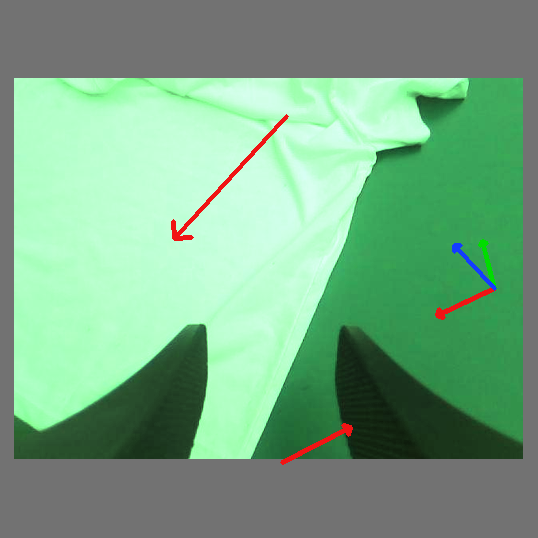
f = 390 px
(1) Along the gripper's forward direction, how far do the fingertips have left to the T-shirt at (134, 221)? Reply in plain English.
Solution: 12.2 inches forward.
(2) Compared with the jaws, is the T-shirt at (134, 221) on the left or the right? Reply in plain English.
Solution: Going by the photo, left.
